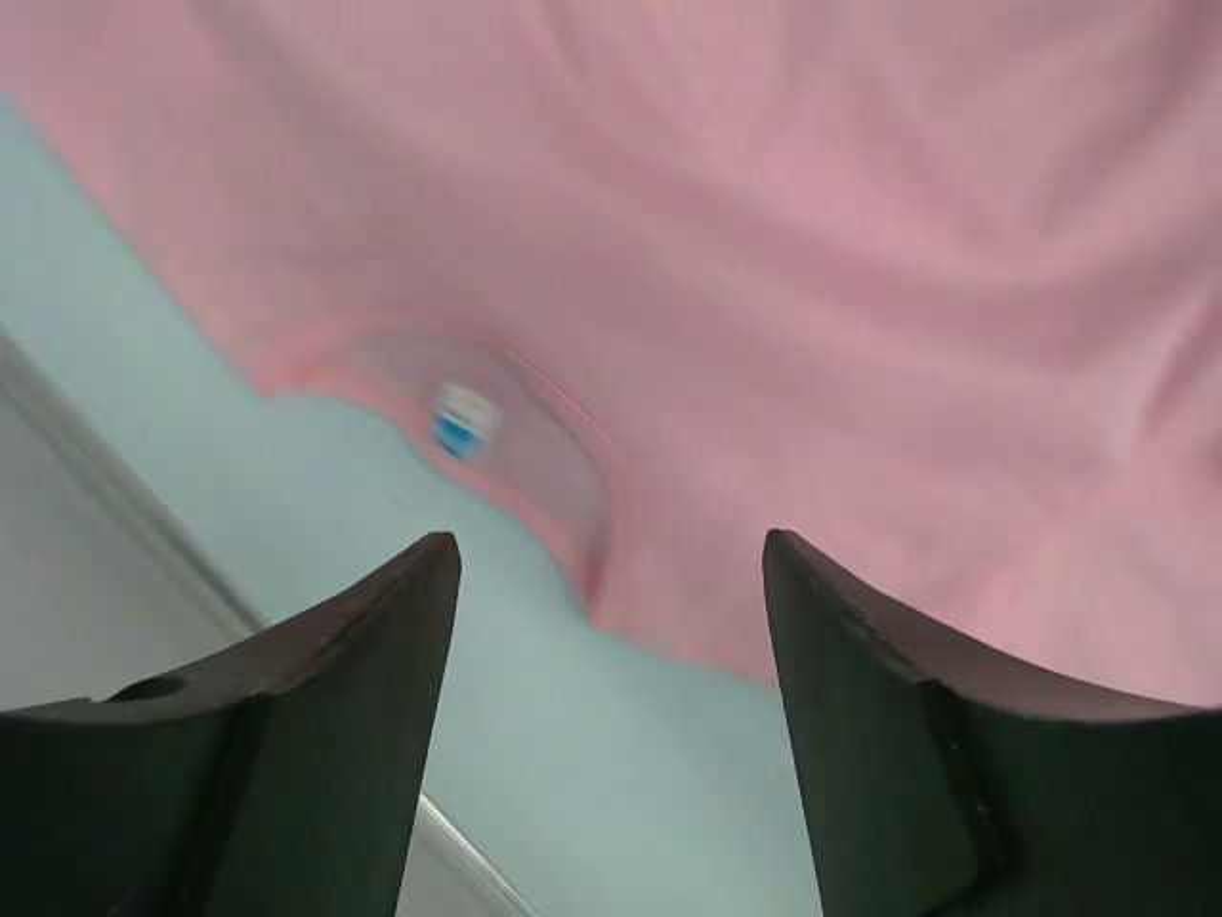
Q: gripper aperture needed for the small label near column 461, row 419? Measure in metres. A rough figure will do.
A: My estimate is 0.03 metres.
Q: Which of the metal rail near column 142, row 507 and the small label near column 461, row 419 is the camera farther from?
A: The metal rail, it's more distant.
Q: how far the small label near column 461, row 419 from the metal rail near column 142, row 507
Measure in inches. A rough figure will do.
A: Close to 7 inches.
